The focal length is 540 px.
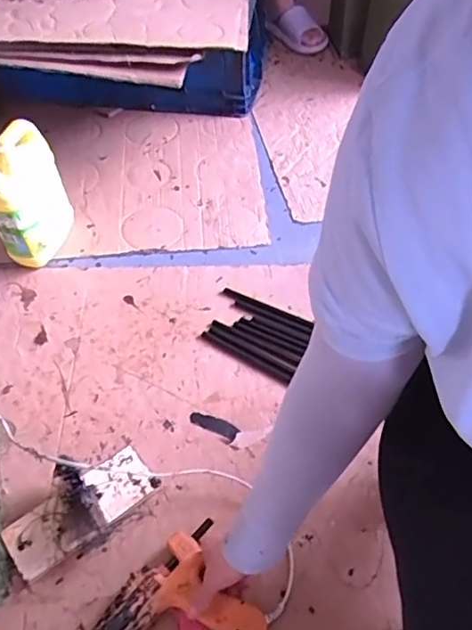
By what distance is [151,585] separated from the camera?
2.075 ft

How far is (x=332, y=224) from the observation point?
1.056 feet

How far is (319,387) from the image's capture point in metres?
0.438

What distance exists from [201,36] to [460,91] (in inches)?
36.00

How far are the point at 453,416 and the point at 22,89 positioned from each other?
1.107 meters

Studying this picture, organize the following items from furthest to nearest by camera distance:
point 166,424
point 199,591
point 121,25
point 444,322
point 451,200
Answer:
point 121,25 → point 166,424 → point 199,591 → point 444,322 → point 451,200

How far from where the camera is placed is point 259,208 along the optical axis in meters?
1.084

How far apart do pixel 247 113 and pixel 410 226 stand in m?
1.107

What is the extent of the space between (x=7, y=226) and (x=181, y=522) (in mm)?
547

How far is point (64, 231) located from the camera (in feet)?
3.322

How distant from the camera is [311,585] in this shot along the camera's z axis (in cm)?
66.4

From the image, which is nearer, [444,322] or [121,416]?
[444,322]

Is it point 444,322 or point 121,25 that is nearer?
point 444,322

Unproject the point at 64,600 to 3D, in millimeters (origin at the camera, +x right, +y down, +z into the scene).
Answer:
(-212, 352, 661)

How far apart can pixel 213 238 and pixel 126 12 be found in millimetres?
486

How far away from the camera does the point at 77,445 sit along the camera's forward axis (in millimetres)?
783

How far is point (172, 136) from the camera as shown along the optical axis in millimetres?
1229

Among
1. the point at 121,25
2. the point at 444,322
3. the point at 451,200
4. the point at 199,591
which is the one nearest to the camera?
the point at 451,200

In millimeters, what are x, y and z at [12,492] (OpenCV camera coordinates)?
(-310, 246, 749)

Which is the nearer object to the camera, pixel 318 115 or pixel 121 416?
pixel 121 416

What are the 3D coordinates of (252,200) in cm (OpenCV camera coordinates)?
(3.4, -22.9, 109.7)

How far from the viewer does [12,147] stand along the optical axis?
2.827 ft
